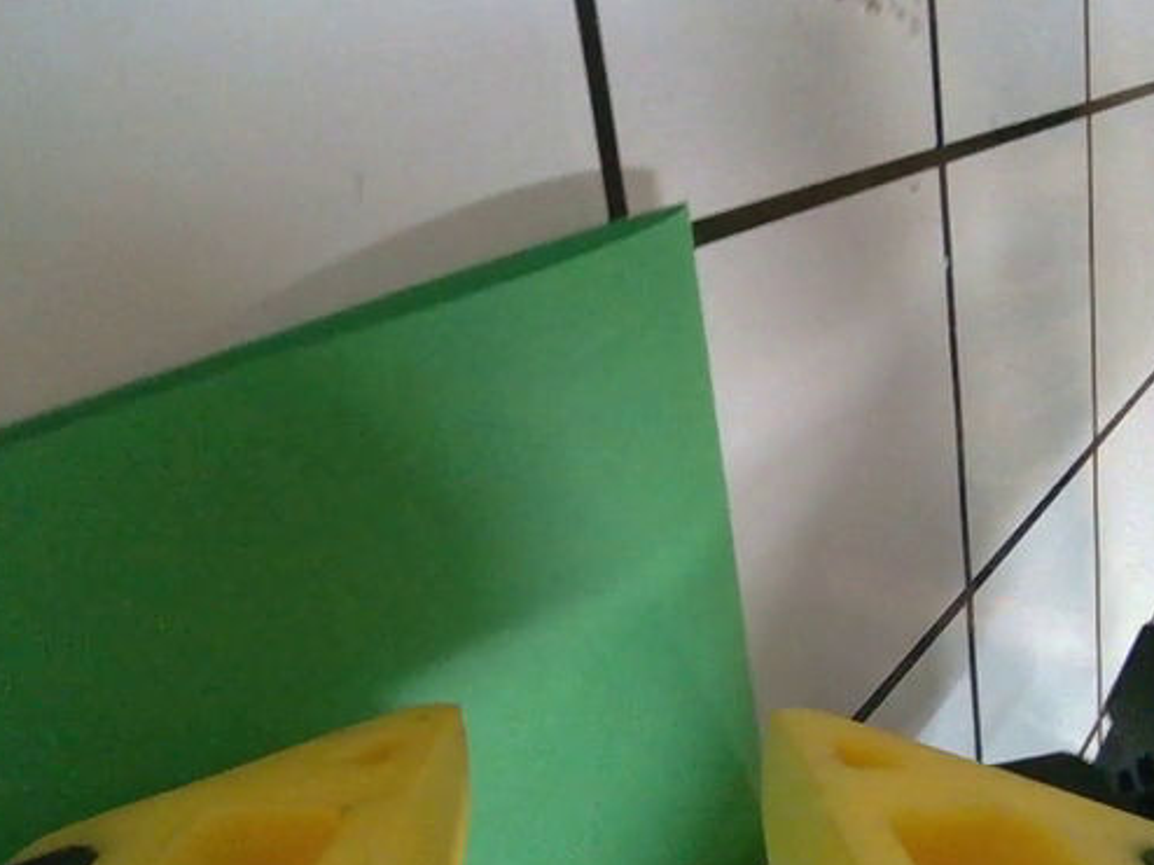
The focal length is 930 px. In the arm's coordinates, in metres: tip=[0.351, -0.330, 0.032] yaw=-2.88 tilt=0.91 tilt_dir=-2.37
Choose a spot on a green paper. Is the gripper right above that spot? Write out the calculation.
Green paper: at (445, 492)
Spot straight below the gripper: (489, 704)
Offset right in the picture: about -0.007 m
Offset up in the picture: about 0.026 m
Picture right, in the arm's axes = (cos(yaw), sin(yaw)) = (cos(-2.88), sin(-2.88)) = (-0.966, -0.259)
Picture up, in the arm's axes = (-sin(yaw), cos(yaw)) = (0.259, -0.966)
Move = offset right * picture right + offset up * picture up = -0.007 * (-0.966, -0.259) + 0.026 * (0.259, -0.966) = (0.013, -0.023) m
New position = tip + move = (0.351, -0.330) + (0.013, -0.023) = (0.364, -0.353) m
Distance to move = sqrt(0.013^2 + (-0.023)^2) = 0.026 m
Lined up (within 0.02 m)? 0.026 >= 0.02, so no
